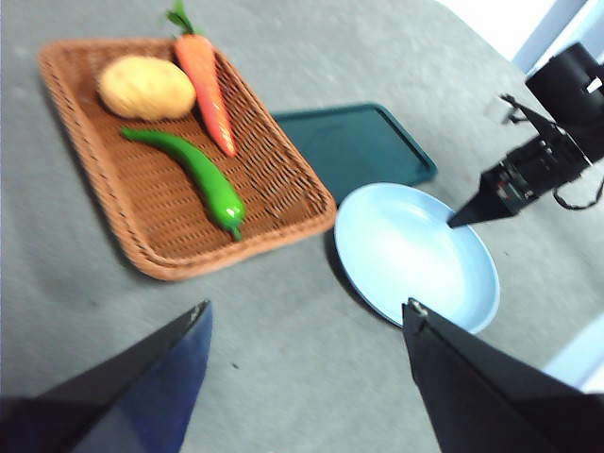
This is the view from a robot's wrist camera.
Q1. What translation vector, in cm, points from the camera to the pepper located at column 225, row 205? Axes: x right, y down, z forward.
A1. (-7.7, -2.0, 39.1)

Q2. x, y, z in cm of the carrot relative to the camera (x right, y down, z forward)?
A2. (-12.6, -19.4, 47.0)

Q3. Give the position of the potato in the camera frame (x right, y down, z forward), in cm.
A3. (-16.1, -13.8, 43.0)

